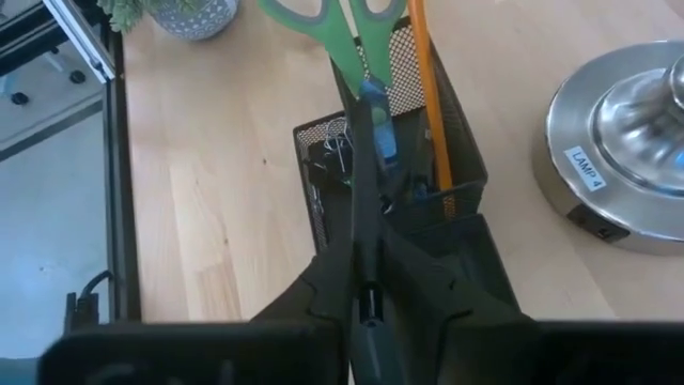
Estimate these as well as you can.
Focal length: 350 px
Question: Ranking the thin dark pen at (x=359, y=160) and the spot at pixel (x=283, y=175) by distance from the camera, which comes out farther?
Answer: spot at pixel (x=283, y=175)

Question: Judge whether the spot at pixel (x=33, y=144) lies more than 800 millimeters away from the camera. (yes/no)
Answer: Yes

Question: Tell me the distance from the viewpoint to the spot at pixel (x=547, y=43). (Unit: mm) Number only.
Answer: 266

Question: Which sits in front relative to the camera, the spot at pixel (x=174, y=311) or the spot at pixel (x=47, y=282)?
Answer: spot at pixel (x=174, y=311)

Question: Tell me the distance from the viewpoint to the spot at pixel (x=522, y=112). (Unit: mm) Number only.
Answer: 256

